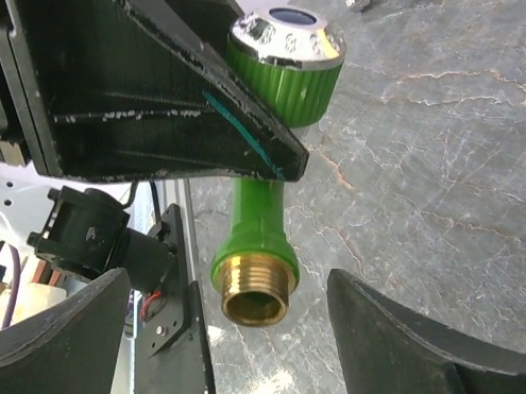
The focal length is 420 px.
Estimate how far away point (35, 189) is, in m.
0.392
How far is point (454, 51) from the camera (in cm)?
28.1
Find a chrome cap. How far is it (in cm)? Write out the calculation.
Location: (289, 37)
Opposite edges: (232, 25), (344, 48)
Size in the image = sqrt((344 - 232)^2 + (48 - 25)^2) = 114 px
Real size: about 3.5 cm
Depth = focal length * real size / size in the image = 420 * 3.5 / 114 = 12.9 cm
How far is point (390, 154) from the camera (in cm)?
29.0
